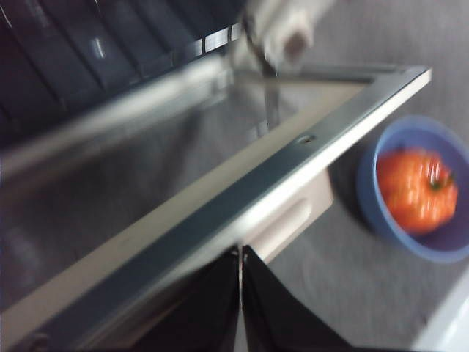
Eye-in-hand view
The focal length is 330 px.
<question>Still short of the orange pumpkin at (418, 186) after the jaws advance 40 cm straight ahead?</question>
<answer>no</answer>
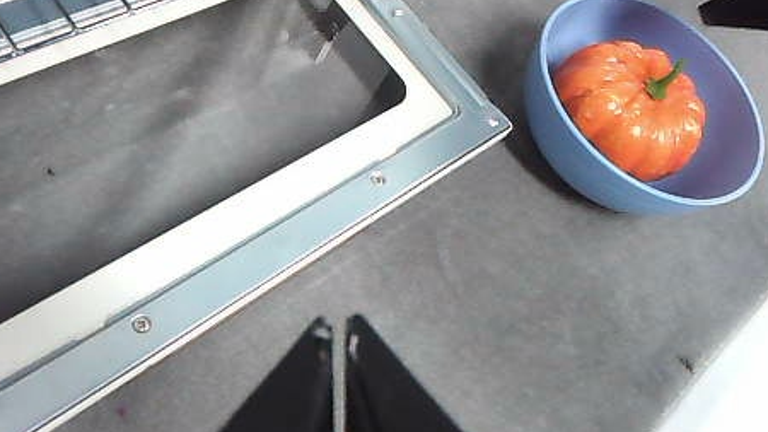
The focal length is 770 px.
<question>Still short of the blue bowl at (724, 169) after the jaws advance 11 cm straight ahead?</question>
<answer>yes</answer>
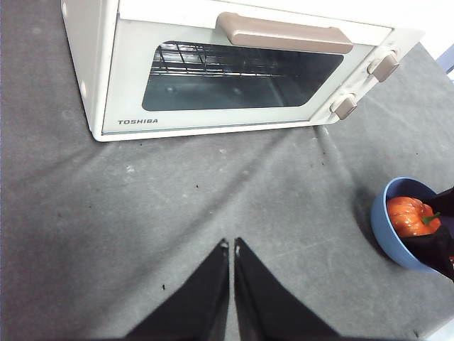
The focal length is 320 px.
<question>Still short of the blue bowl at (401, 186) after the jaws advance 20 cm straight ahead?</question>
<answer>yes</answer>
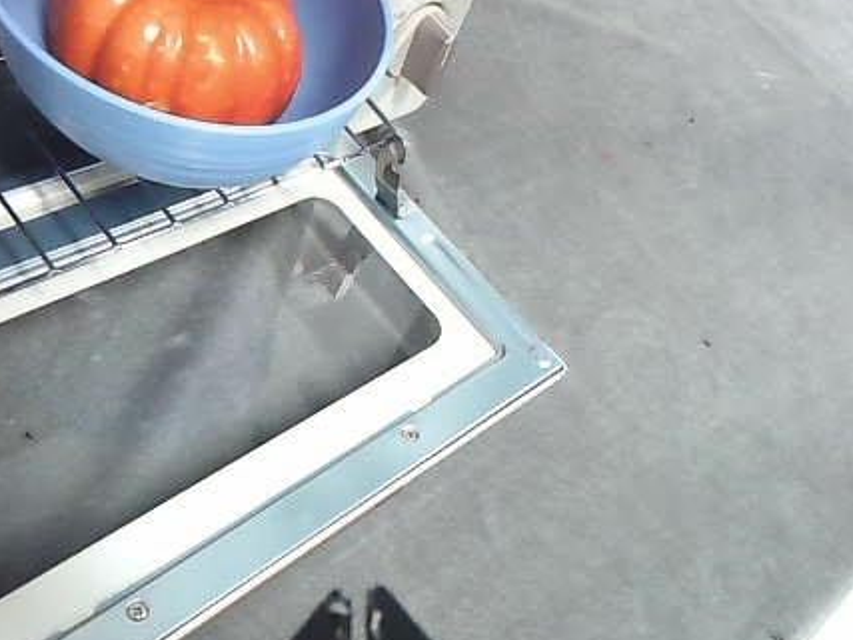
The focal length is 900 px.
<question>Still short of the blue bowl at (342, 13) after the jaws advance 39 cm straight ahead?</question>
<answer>no</answer>
